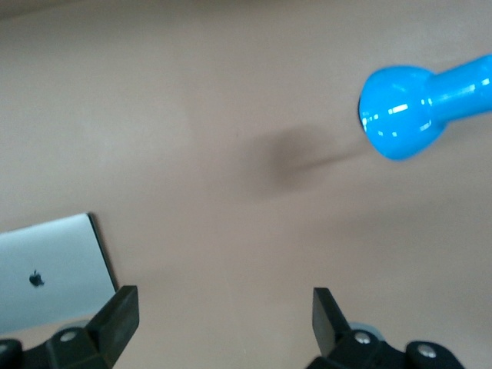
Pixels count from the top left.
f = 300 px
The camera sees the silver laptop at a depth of 61.6 centimetres.
